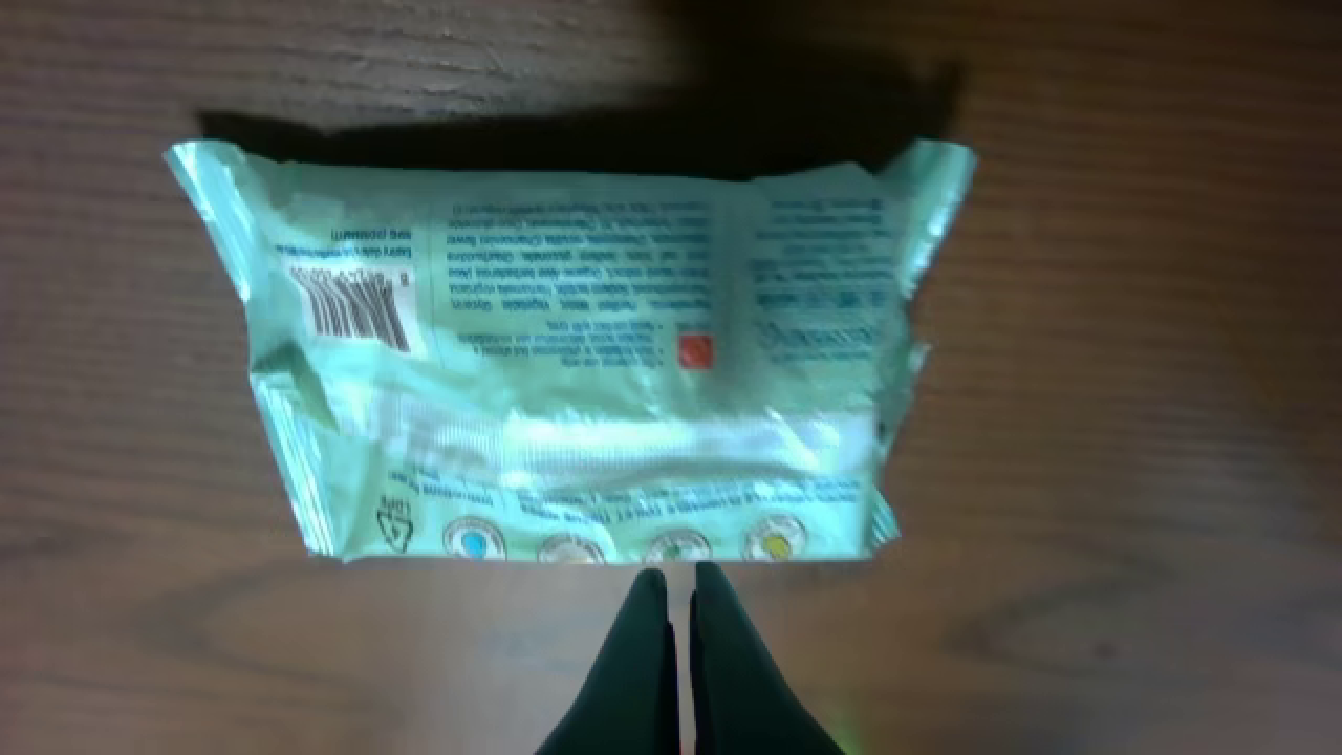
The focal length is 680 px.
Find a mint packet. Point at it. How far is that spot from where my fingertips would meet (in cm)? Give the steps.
Where the fingertips would meet: at (663, 624), depth: about 9.5 cm
Mint packet: at (583, 363), depth: about 10.5 cm
Forward = object depth - fingertip depth = 10.5 - 9.5 = 1.0 cm
Right of the fingertips: about -1.2 cm
Down from the fingertips: about -3.7 cm
Total distance = sqrt(forward^2 + right^2 + down^2) = sqrt(1.0^2 + (-1.2)^2 + (-3.7)^2) = 4.0 cm
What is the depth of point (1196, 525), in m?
0.179
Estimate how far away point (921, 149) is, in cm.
10.5
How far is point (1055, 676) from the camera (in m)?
0.220
